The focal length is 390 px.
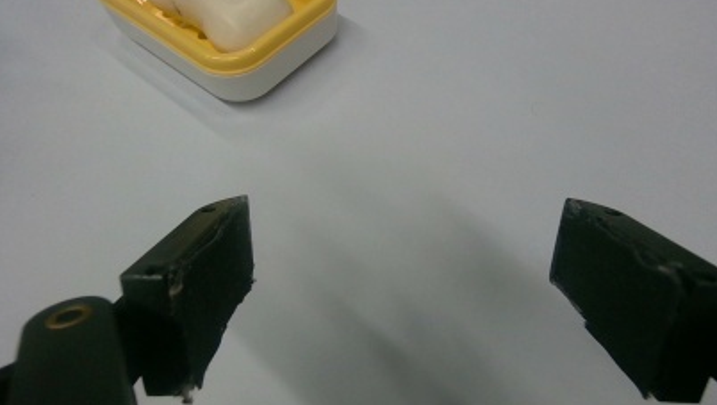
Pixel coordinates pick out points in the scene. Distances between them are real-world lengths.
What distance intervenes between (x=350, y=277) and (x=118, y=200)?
125 millimetres

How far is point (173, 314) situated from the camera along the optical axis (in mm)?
64

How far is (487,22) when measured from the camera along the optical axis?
261 mm

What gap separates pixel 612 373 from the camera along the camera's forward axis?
15.5 cm

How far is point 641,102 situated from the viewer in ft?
0.737

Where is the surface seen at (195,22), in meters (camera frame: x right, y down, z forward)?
(-0.092, -0.102, 0.218)

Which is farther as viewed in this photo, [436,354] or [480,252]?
[480,252]

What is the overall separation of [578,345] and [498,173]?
0.287ft

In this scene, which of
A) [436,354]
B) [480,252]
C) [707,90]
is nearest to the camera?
[436,354]

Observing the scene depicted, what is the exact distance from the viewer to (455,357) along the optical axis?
15.9 cm

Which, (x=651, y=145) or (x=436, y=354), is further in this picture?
(x=651, y=145)

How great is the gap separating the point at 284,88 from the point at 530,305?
6.97 inches

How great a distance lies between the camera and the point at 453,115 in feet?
0.726

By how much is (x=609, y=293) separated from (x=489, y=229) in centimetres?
11.3

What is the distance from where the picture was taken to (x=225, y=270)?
80mm

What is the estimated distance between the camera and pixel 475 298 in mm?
170

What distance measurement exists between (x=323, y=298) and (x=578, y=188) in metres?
0.140

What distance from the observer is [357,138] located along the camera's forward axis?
0.214 meters

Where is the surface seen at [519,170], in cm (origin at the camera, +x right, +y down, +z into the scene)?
(8.5, -1.7, 20.2)

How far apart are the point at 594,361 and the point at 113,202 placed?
0.234 metres

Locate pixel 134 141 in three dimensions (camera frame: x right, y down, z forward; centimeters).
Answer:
(-12.4, -3.4, 21.4)

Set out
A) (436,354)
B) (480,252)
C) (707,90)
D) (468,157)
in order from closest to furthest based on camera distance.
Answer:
1. (436,354)
2. (480,252)
3. (468,157)
4. (707,90)

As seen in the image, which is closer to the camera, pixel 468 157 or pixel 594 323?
pixel 594 323
